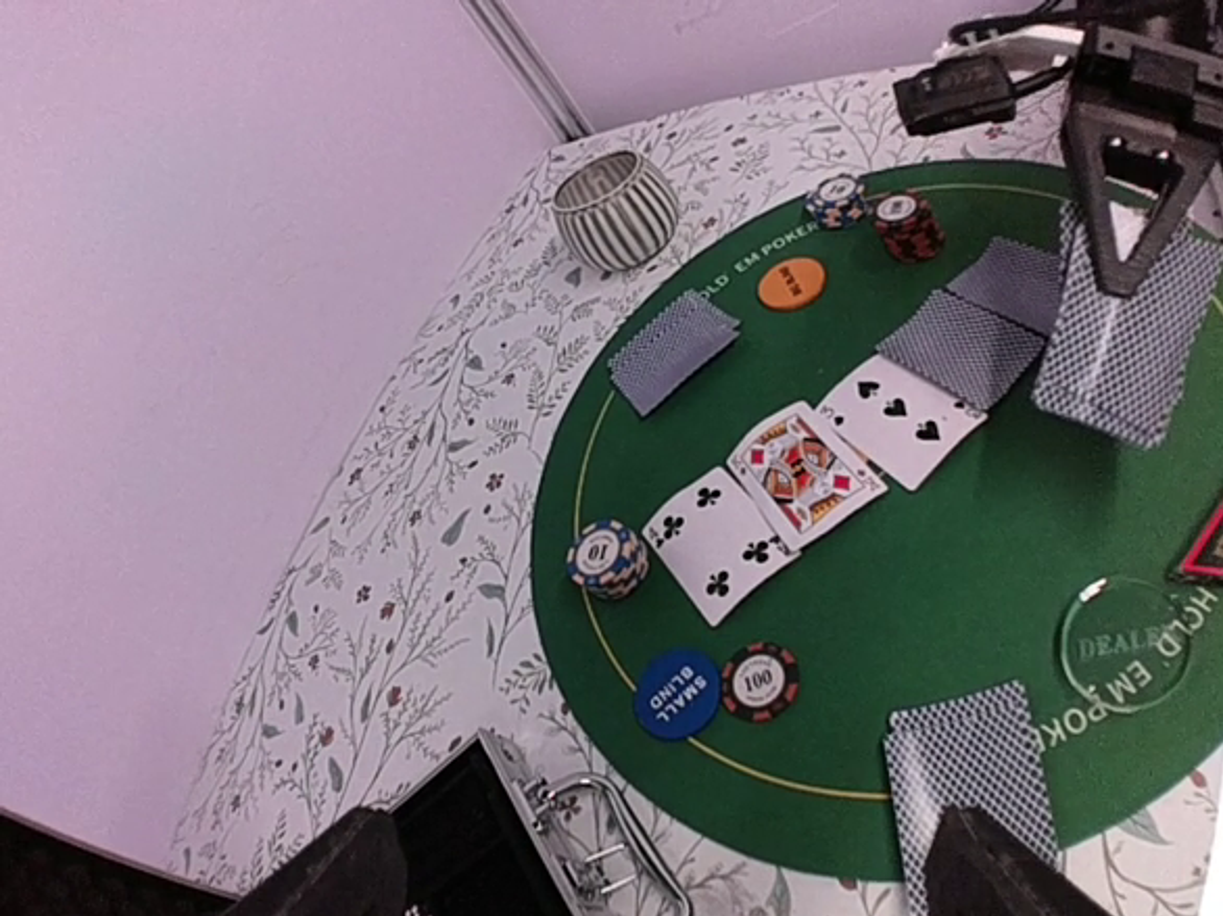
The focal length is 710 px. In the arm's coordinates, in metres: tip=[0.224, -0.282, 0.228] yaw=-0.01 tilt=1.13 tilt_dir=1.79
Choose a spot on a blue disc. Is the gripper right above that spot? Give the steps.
Blue disc: at (679, 689)
Going straight down, the gripper lands at: (893, 896)
Gap right in the picture ~ -0.095 m
Gap up in the picture ~ 0.112 m
Picture right, in the arm's axes = (cos(yaw), sin(yaw)) = (cos(-0.01), sin(-0.01)) = (1.000, -0.010)
Picture up, in the arm's axes = (-sin(yaw), cos(yaw)) = (0.010, 1.000)
Move = gap right * picture right + gap up * picture up = -0.095 * (1.000, -0.010) + 0.112 * (0.010, 1.000) = (-0.094, 0.113) m
Target = tip + move = (0.224, -0.282) + (-0.094, 0.113) = (0.130, -0.169) m
Distance to move = sqrt((-0.094)**2 + 0.113**2) = 0.147 m
Lined up (within 0.02 m)? 0.147 >= 0.02, so no
